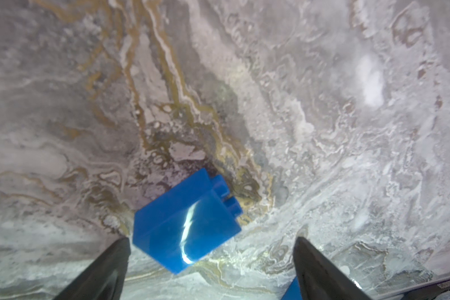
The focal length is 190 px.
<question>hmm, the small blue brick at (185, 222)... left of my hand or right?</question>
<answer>Left</answer>
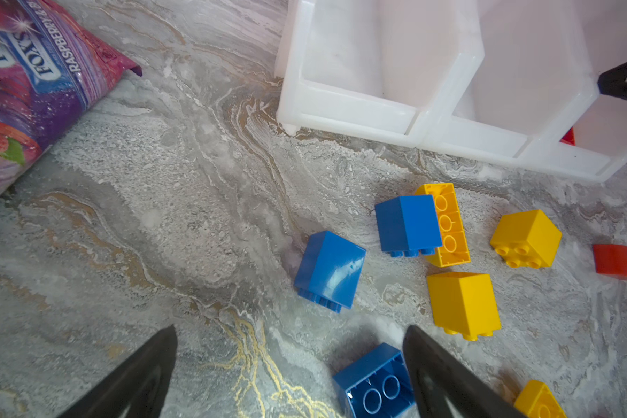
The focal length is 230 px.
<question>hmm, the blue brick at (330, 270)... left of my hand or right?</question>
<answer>Right</answer>
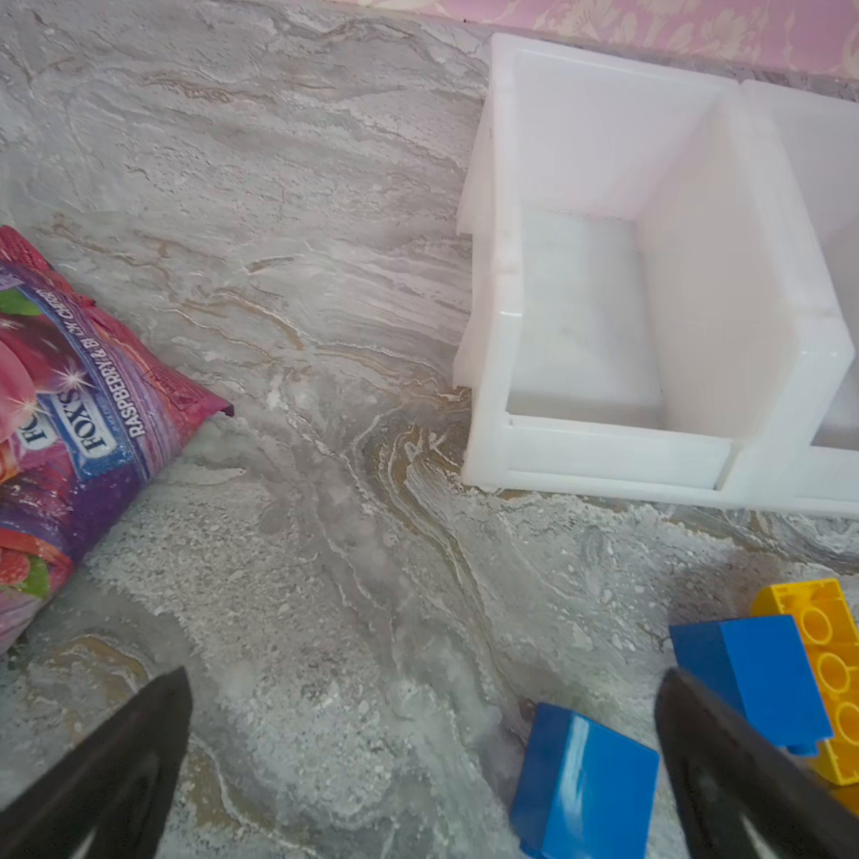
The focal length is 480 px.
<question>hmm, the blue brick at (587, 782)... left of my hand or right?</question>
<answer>Right</answer>
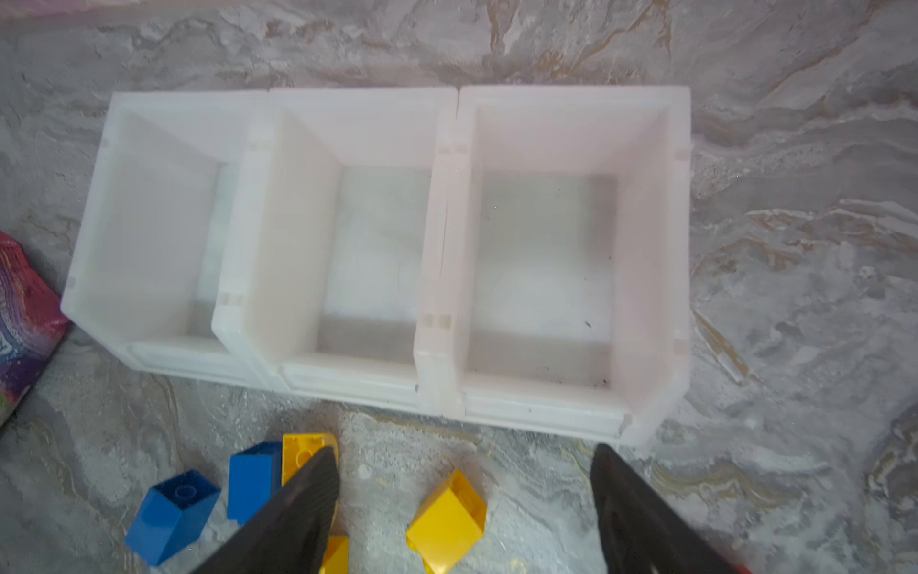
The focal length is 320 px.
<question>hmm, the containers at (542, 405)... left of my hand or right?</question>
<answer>Right</answer>
